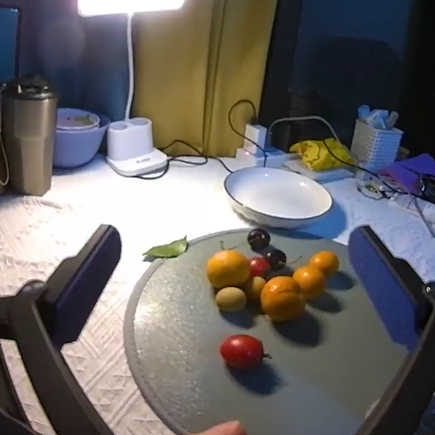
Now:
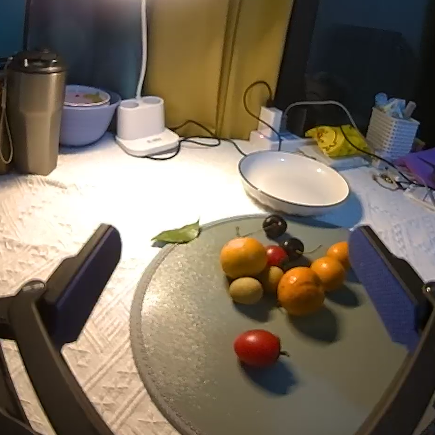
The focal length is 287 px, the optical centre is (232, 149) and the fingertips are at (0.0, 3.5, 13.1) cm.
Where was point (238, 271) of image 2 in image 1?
[222, 282]
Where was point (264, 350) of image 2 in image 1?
[247, 353]
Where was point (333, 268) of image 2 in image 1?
[314, 277]
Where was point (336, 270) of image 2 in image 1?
[316, 278]
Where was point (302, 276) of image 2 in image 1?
[282, 285]
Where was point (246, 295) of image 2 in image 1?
[230, 303]
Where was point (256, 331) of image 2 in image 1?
[240, 336]
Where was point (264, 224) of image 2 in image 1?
[248, 237]
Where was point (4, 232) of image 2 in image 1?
[4, 250]
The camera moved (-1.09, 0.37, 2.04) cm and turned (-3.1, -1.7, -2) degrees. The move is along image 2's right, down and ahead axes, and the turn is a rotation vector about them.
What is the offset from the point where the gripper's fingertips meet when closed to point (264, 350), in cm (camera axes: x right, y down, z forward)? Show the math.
Match in image 1: (247, 353)
Lens distortion: too large to triangulate
Estimated depth: about 15.9 cm
Right of the camera: about 2.1 cm
Down from the camera: about 13.6 cm
From the fingertips = (right, down, depth) - fingertips = (2.1, 13.6, 15.9) - (0.0, 3.5, 13.1) = (2.1, 10.1, 2.8) cm
Between the fingers? no
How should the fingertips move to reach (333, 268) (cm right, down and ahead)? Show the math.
Match in image 1: (314, 277)
Lens distortion: too large to triangulate
Estimated depth: about 24.5 cm
Right of the camera: about 9.6 cm
Down from the camera: about 11.4 cm
From the fingertips = (right, down, depth) - fingertips = (9.6, 11.4, 24.5) - (0.0, 3.5, 13.1) = (9.6, 7.9, 11.4) cm
Between the fingers? no
